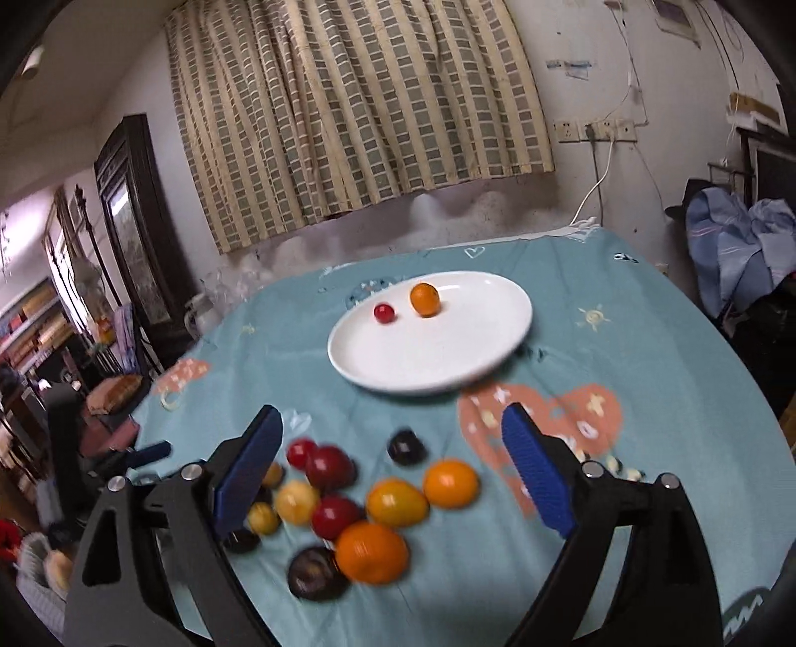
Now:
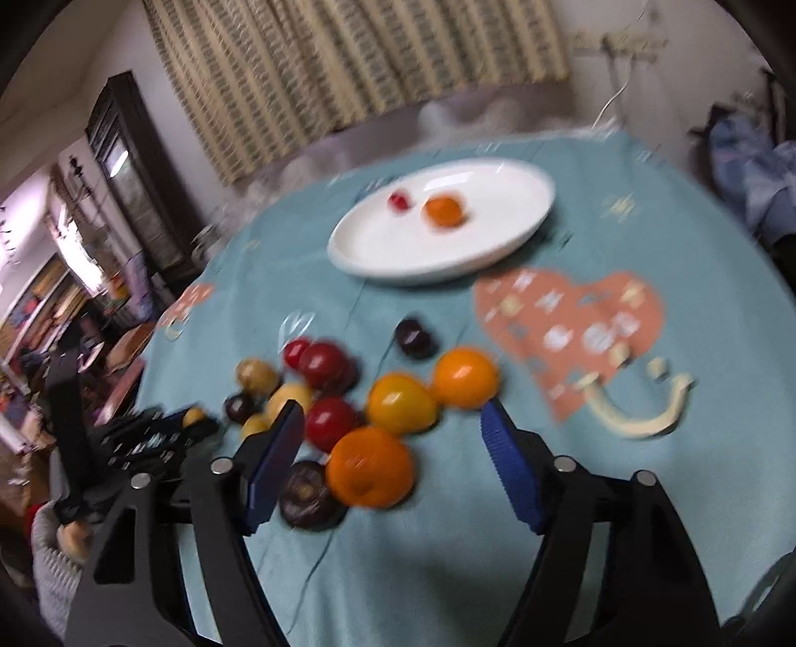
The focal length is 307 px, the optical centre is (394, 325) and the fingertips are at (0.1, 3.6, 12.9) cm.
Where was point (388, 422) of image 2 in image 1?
[385, 519]
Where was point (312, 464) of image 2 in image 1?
[319, 549]
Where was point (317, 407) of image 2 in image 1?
[321, 504]
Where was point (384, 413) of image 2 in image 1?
[381, 511]
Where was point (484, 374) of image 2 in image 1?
[467, 480]
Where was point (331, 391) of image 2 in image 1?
[333, 490]
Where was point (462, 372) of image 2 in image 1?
[447, 478]
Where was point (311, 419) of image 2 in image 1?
[317, 513]
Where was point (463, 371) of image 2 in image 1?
[448, 478]
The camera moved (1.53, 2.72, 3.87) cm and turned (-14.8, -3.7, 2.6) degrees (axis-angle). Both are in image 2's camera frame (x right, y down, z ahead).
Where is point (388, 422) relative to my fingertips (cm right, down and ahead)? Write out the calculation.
In image 1: (385, 519)
Lens distortion: significant, but it mostly cancels in the depth
Without the rotation = (385, 519) rotated by (14.8, 3.7, -2.6) degrees = (411, 422)
Shift in x = 411 - 388 = 23 px
Pixels from centre = 411 - 394 = 17 px
Depth = (focal length × move right - pixels from centre × move ahead) / shift = (307 × 1.53 - 17 × 3.87) / 23 = (469.71 - 65.79) / 23 = 403.92 / 23 = 17.6 cm
Right of the camera ≈ -0.4 cm
Down from the camera ≈ 5.8 cm
From the fingertips = (right, down, depth) - fingertips = (-0.4, 5.8, 17.6) - (0.1, 3.6, 12.9) = (-0.5, 2.2, 4.7) cm
Would the fingertips close on that exact spot? no
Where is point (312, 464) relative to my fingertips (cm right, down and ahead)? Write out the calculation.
In image 1: (319, 549)
Lens distortion: too large to triangulate
Depth ≈ 16.9 cm
Right of the camera ≈ -5.0 cm
Down from the camera ≈ 8.5 cm
From the fingertips = (right, down, depth) - fingertips = (-5.0, 8.5, 16.9) - (0.1, 3.6, 12.9) = (-5.1, 4.9, 4.0) cm
Would the fingertips close on that exact spot? no
